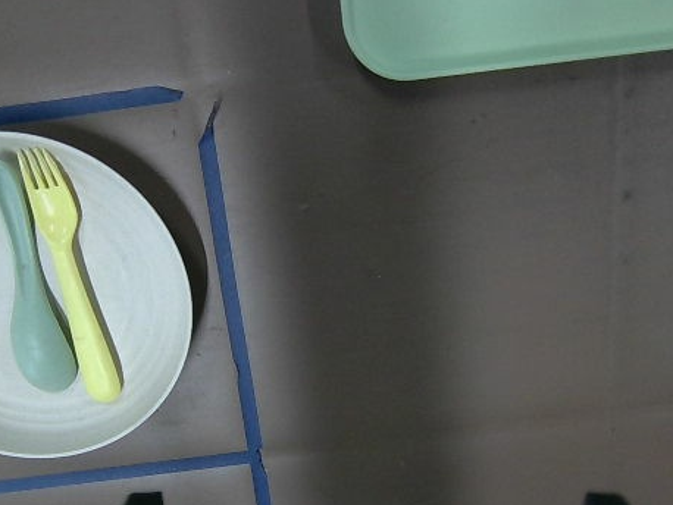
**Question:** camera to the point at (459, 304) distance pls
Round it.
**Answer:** 42 cm

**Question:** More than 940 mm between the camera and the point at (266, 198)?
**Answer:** No

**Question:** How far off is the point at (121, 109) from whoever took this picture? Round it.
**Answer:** 38 cm

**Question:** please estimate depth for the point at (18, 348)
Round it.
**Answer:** 40 cm

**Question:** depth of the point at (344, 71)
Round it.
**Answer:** 39 cm

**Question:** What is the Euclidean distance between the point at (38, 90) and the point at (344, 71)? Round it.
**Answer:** 17 cm

